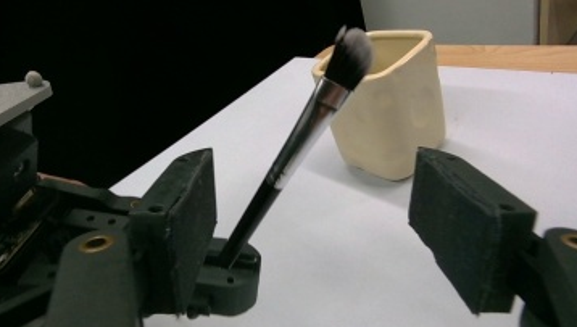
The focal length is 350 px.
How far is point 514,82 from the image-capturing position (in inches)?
14.06

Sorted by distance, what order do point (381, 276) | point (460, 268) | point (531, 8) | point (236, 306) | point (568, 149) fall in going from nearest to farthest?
point (460, 268)
point (236, 306)
point (381, 276)
point (568, 149)
point (531, 8)

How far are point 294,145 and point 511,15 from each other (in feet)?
4.985

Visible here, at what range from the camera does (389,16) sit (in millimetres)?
1529

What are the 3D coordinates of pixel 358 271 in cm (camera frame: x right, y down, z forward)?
(5.1, 7.8, 25.6)

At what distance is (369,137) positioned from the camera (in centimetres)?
28.5

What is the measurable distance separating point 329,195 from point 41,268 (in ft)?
0.761

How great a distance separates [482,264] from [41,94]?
0.514 ft

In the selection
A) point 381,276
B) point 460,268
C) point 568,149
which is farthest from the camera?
point 568,149

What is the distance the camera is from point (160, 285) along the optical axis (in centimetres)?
7.5

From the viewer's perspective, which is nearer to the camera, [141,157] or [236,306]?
[236,306]

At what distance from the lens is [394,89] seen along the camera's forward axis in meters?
0.252

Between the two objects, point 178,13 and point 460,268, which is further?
point 178,13

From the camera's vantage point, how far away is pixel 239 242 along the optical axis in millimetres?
136

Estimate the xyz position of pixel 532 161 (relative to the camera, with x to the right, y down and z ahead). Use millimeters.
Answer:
(192, -1, 275)

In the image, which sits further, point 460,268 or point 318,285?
point 318,285

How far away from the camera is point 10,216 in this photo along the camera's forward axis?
0.470 ft

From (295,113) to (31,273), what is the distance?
1.227ft

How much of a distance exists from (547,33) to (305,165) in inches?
53.23

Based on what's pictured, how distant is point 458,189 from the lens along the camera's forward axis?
80 millimetres

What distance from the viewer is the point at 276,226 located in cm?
32.2

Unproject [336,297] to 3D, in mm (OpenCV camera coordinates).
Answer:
(33, 93, 247)
